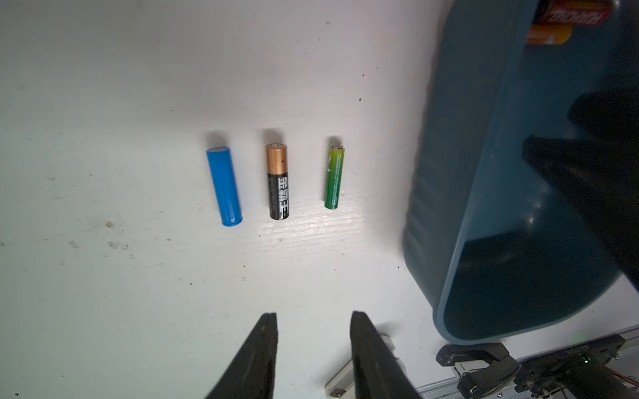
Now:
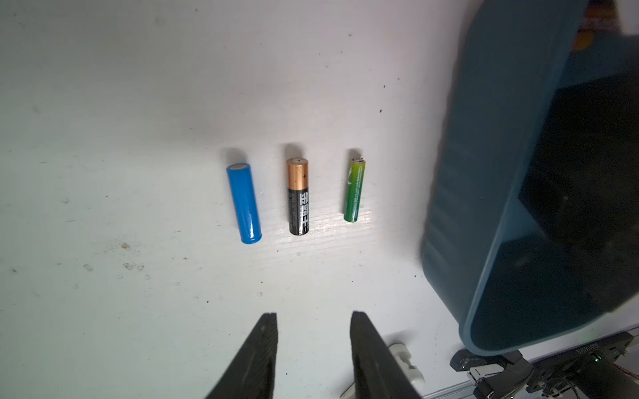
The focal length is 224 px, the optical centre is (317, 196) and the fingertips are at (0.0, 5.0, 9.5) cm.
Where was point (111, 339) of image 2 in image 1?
[97, 318]
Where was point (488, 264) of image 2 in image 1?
[457, 251]
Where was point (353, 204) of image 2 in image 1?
[333, 191]
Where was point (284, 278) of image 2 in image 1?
[266, 263]
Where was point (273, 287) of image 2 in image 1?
[255, 272]
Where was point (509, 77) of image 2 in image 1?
[477, 67]
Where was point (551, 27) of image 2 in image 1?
[509, 19]
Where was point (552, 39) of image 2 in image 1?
[509, 30]
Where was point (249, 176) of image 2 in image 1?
[229, 160]
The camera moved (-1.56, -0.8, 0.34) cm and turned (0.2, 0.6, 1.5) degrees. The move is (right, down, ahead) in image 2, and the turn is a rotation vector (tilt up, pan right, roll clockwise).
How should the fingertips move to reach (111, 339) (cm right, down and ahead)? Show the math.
Match in image 1: (97, 318)
Lens distortion: small
With the camera's turn undone = (97, 318) rotated by (-0.2, -0.6, -1.5) degrees = (95, 326)
Shift in x = 95 - 111 = -16 px
Pixels from centre = 95 - 317 = -222 px
Depth = (focal length × move right - pixels from centre × move ahead) / shift = (224 × (-1.56) - (-222) × 0.34) / (-16) = (-349.44 - (-75.48)) / (-16) = -273.96 / (-16) = 17.1 cm
Right of the camera ≈ -15.7 cm
Down from the camera ≈ 10.3 cm
From the fingertips = (right, down, depth) - fingertips = (-15.7, 10.3, 17.1) - (0.0, 5.0, 9.5) = (-15.7, 5.3, 7.6) cm
Is that point where the fingertips would close? no
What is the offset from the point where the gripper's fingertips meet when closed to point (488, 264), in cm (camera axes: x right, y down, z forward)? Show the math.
Match in image 1: (457, 251)
Lens distortion: small
With the camera's turn undone = (457, 251) rotated by (-0.2, -0.6, -1.5) degrees = (455, 248)
Shift in x = 455 - 488 = -33 px
Pixels from centre = 455 - 317 = 138 px
Depth = (focal length × move right - pixels from centre × move ahead) / shift = (224 × (-1.56) - 138 × 0.34) / (-33) = (-349.44 - 46.92) / (-33) = -396.36 / (-33) = 12.0 cm
Right of the camera ≈ 9.2 cm
Down from the camera ≈ 3.4 cm
From the fingertips = (right, down, depth) - fingertips = (9.2, 3.4, 12.0) - (0.0, 5.0, 9.5) = (9.2, -1.6, 2.5) cm
Is that point where the fingertips would close? no
